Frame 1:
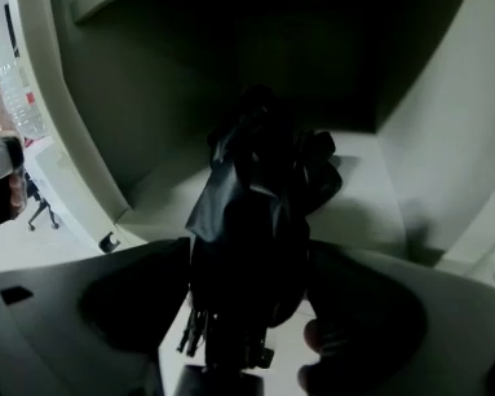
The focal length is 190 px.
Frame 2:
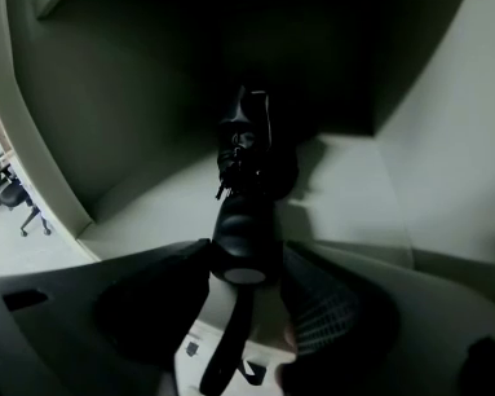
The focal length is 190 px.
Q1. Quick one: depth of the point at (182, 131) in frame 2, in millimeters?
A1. 291 mm

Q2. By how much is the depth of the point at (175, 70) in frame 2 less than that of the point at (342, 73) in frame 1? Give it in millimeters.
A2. 83 mm

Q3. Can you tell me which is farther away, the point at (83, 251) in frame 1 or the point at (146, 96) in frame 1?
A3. the point at (83, 251) in frame 1

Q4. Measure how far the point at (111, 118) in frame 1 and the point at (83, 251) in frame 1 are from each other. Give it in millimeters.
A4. 1597 mm

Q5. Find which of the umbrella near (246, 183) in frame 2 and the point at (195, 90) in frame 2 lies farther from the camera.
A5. the point at (195, 90) in frame 2

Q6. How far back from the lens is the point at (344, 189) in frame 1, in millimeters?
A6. 188 mm

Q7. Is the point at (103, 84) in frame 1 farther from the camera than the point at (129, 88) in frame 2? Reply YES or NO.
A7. NO

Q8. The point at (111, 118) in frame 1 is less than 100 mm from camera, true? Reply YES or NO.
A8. NO

